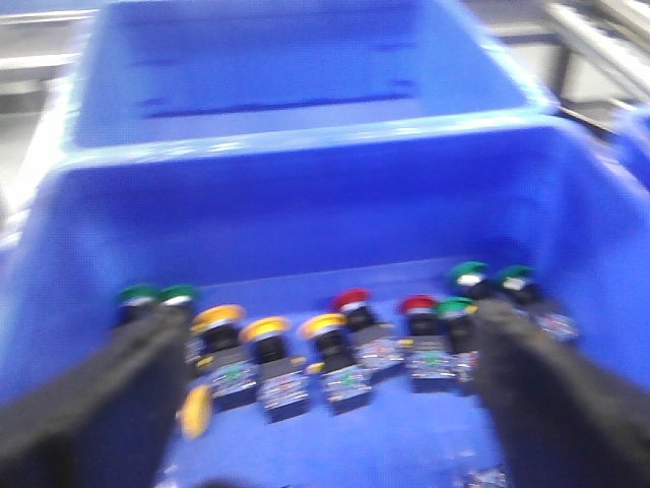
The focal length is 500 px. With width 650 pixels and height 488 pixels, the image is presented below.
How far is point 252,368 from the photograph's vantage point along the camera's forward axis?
1.319ft

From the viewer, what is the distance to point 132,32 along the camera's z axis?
630 millimetres

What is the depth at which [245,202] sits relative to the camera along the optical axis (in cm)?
42.1

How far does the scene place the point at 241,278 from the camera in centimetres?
48.7

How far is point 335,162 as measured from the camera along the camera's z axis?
0.409 metres

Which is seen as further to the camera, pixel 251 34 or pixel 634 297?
pixel 251 34

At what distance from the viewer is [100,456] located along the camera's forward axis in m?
0.077

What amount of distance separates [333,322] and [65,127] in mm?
277

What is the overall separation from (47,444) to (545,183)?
45.4cm

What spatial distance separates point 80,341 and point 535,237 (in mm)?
402

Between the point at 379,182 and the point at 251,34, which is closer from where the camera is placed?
the point at 379,182

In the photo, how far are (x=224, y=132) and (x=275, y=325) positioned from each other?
1.123ft

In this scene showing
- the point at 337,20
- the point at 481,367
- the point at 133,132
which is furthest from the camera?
the point at 337,20

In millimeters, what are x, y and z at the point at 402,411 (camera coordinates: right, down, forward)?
(63, 155, 409)

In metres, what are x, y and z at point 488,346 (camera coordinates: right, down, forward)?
(0.032, 0.025, 0.100)

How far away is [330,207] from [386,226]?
0.063 meters

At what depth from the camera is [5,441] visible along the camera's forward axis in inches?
2.45

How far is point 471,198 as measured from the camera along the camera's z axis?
0.466 meters

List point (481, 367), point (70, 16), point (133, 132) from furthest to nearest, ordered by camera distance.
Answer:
1. point (70, 16)
2. point (133, 132)
3. point (481, 367)

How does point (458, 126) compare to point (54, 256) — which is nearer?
point (54, 256)

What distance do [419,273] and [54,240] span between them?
329 mm

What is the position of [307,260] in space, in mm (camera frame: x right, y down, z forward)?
(-18, 39, 486)

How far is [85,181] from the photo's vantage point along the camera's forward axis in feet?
1.247
